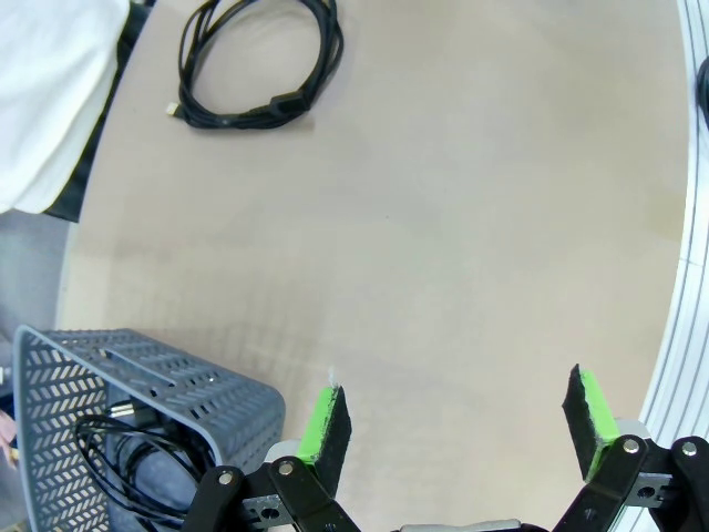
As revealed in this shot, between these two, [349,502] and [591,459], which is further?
[349,502]

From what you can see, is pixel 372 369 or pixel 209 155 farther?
pixel 209 155

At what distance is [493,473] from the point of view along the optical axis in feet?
0.957

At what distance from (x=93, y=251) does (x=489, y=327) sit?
40.8cm

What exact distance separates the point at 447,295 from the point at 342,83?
202 millimetres

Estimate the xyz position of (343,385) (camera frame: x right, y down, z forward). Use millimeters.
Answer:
(-9, 92, 319)

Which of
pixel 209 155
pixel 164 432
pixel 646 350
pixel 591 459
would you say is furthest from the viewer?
pixel 209 155

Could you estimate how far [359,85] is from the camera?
0.323 metres

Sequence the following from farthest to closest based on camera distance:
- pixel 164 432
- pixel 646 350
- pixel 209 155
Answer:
pixel 209 155 > pixel 164 432 > pixel 646 350

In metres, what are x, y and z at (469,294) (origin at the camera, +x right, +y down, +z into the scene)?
(0.088, 0.017, 0.301)

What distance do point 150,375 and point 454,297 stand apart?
9.46 inches

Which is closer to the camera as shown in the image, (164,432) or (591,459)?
(591,459)

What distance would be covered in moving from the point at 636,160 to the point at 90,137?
56.3 centimetres

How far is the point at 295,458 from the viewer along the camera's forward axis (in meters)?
0.093

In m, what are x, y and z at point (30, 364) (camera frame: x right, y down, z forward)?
(-0.283, 0.080, 0.261)

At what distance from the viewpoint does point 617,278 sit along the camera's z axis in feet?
0.908

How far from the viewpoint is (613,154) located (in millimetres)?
278

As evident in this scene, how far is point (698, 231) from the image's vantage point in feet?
0.849

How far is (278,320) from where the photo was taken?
0.332 meters

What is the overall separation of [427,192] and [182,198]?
0.227 meters

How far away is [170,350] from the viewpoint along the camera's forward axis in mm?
335

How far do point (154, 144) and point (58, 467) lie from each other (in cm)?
35.1

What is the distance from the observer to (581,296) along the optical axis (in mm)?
283
